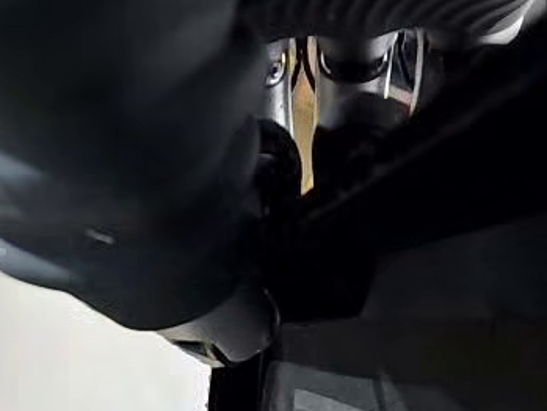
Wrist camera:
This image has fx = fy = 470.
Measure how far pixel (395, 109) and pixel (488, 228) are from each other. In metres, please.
Estimated: 0.056 metres.
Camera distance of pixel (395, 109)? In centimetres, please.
That's 12.0 centimetres.
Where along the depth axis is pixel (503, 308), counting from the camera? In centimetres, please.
Maybe 6.9 centimetres.
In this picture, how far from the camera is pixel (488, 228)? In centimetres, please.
Roughly 7.0 centimetres.
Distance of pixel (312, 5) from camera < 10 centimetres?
yes
